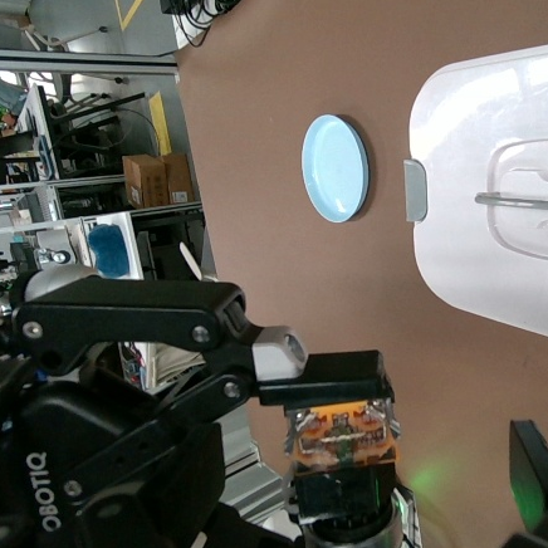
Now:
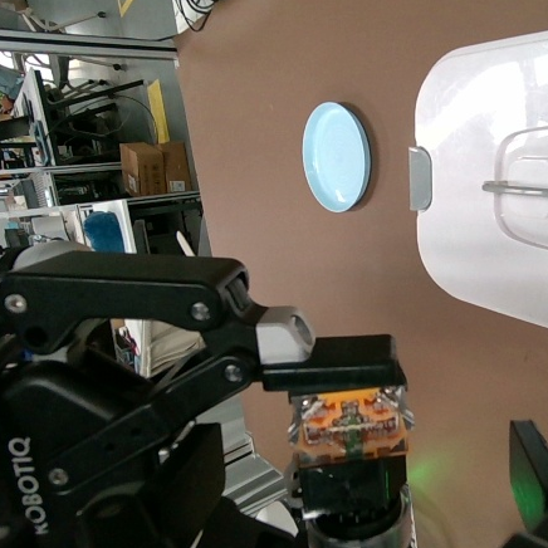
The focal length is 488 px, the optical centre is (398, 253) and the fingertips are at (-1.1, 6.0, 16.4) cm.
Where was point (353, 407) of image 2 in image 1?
[343, 419]
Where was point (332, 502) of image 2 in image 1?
[326, 507]
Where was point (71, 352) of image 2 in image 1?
[82, 372]
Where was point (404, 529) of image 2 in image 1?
[395, 532]
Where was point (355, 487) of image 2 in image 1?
[346, 493]
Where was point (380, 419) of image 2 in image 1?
[368, 429]
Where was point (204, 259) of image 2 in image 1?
[204, 283]
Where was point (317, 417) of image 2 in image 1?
[310, 429]
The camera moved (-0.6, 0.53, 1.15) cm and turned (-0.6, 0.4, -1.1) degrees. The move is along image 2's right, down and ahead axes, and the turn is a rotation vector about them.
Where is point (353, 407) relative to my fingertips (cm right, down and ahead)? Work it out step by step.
Match in image 1: (343, 419)
Lens distortion: small
Without the rotation = (343, 419) rotated by (0.6, -0.4, 1.1) degrees = (337, 412)
Disparity in x = 337 − 353 = -16 px
Pixels from centre = 337 − 398 = -61 px
Depth = (focal length × move right − pixels from centre × move ahead) ÷ disparity = (488 × (-0.6) − (-61) × 1.15) ÷ (-16) = (-292.8 − (-70.15)) ÷ (-16) = -222.65 ÷ (-16) = 13.9 cm
Right of the camera = (x − centre x) × depth ÷ focal length = (353 − 398) × 13.9 ÷ 488 = -1.3 cm
Down from the camera = (y − centre y) × depth ÷ focal length = (407 − 253) × 13.9 ÷ 488 = 4.4 cm
From the fingertips = (right, down, depth) − fingertips = (-1.3, 4.4, 13.9) − (-1.1, 6.0, 16.4) = (-0.2, -1.6, -2.5) cm
Between the fingers? no
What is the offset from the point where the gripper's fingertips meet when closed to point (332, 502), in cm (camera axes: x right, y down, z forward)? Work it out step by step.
Match in image 1: (326, 507)
Lens distortion: small
Without the rotation = (326, 507) rotated by (0.6, -0.4, 1.1) degrees = (318, 499)
Disparity in x = 318 − 332 = -14 px
Pixels from centre = 318 − 398 = -80 px
Depth = (focal length × move right − pixels from centre × move ahead) ÷ disparity = (488 × (-0.6) − (-80) × 1.15) ÷ (-14) = (-292.8 − (-92)) ÷ (-14) = -200.8 ÷ (-14) = 14.3 cm
Right of the camera = (x − centre x) × depth ÷ focal length = (332 − 398) × 14.3 ÷ 488 = -1.9 cm
Down from the camera = (y − centre y) × depth ÷ focal length = (502 − 253) × 14.3 ÷ 488 = 7.3 cm
From the fingertips = (right, down, depth) − fingertips = (-1.9, 7.3, 14.3) − (-1.1, 6.0, 16.4) = (-0.8, 1.3, -2.1) cm
Between the fingers? maybe
